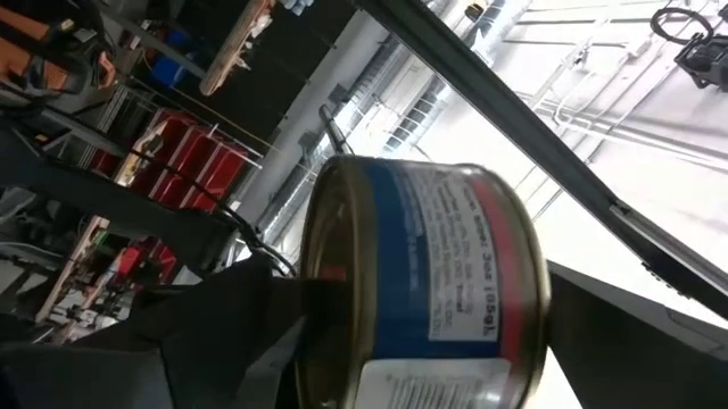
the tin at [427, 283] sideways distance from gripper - Right by 4 millimeters
